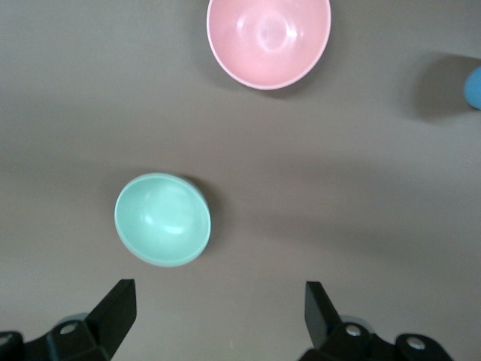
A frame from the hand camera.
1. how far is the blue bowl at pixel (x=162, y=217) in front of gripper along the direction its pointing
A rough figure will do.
In the pointing direction, the distance still to close between the jaws and the blue bowl at pixel (x=162, y=217) is 0.28 m.
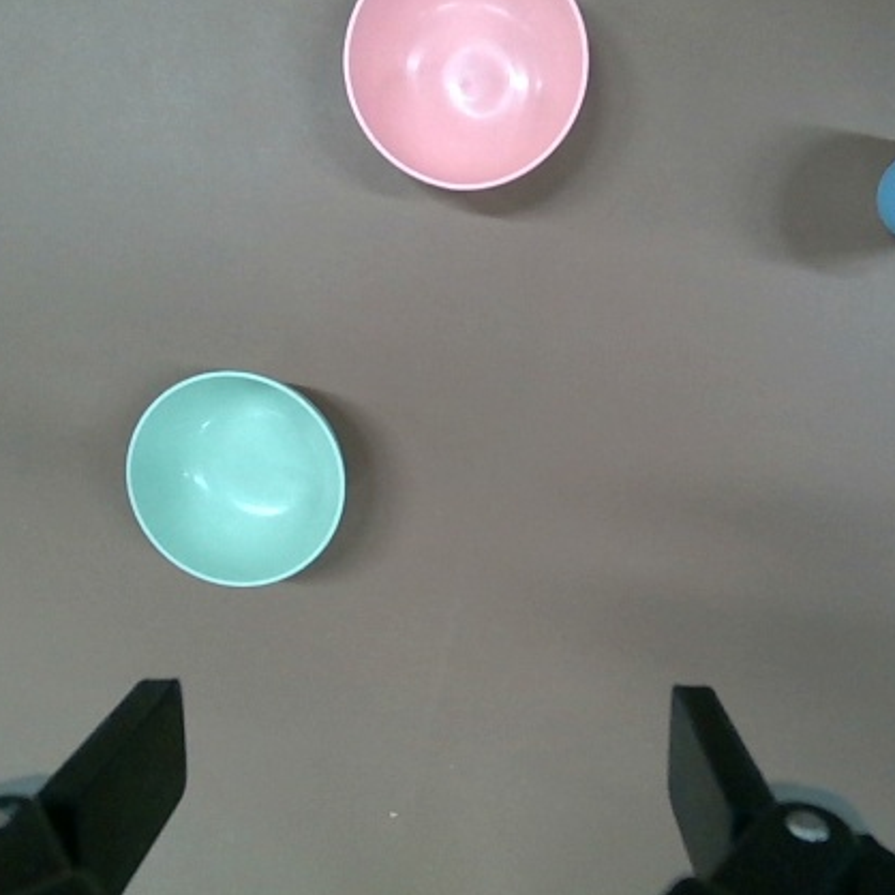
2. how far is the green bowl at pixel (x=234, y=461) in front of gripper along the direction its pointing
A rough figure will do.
In the pointing direction, the distance still to close between the jaws and the green bowl at pixel (x=234, y=461) is 0.39 m.
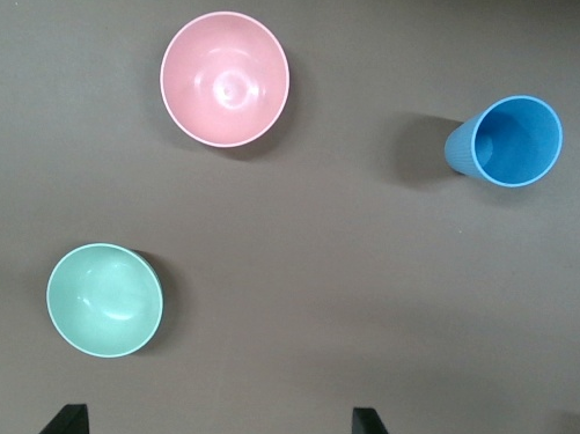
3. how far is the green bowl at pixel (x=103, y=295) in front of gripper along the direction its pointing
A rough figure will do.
In the pointing direction, the distance still to close between the jaws and the green bowl at pixel (x=103, y=295) is 0.40 m.
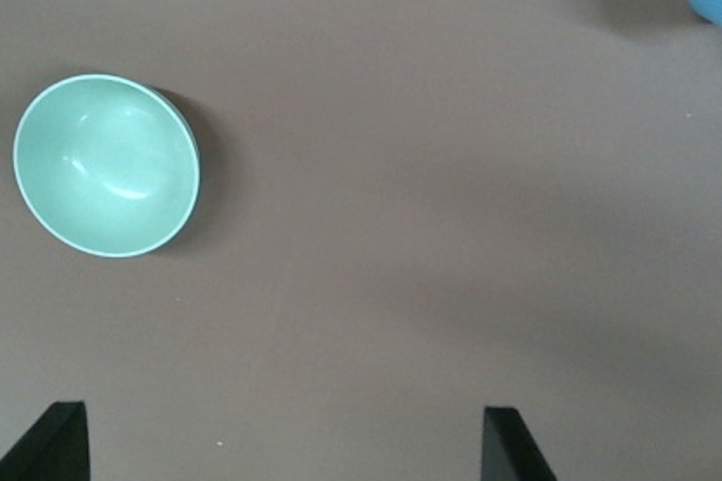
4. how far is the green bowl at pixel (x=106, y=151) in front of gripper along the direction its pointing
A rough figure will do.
In the pointing direction, the distance still to close between the jaws and the green bowl at pixel (x=106, y=151) is 0.37 m.
